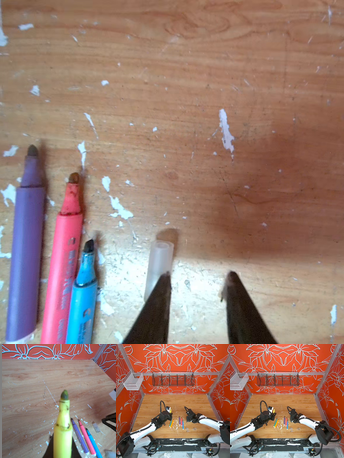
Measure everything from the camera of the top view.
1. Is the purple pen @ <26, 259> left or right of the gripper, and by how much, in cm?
11.1 to the left
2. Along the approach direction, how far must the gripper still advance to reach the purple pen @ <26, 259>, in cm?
3.0
